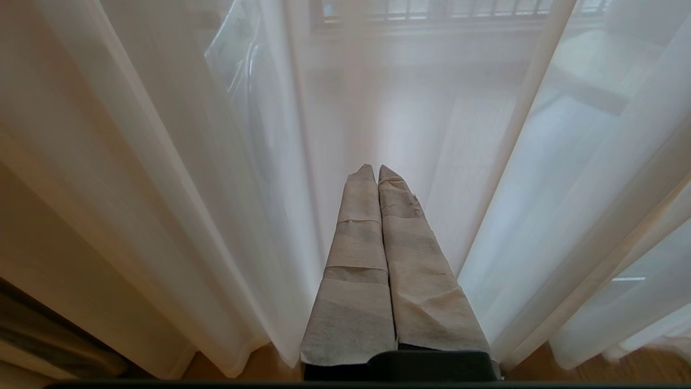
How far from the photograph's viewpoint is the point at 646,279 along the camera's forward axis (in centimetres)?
75.0

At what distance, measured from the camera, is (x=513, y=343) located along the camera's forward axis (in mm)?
920

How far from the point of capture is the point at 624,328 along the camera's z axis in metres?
0.85

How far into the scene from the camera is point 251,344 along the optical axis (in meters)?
1.07
